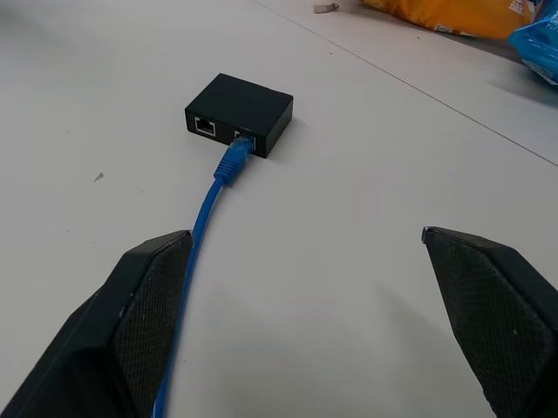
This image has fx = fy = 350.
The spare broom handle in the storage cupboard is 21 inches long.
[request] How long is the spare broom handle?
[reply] The spare broom handle is 21 inches long.
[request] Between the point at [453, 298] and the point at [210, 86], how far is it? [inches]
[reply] 7 inches
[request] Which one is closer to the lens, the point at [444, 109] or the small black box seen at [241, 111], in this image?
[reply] the small black box seen at [241, 111]
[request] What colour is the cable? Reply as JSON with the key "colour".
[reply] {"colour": "blue"}
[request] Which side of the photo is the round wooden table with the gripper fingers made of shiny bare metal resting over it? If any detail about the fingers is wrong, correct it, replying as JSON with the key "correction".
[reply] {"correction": "The gripper fingers are not shiny bare metal; they are dark with a textured surface, and the surface below them looks pale and smooth rather than like a round wooden table."}
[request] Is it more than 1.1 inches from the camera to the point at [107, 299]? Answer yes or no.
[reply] yes
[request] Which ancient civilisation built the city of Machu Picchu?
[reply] Machu Picchu was built by the Inca civilisation.
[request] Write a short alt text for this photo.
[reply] A cable is plugged into a small box with network-style ports on a pale surface, with two dark gripper fingers in the foreground.
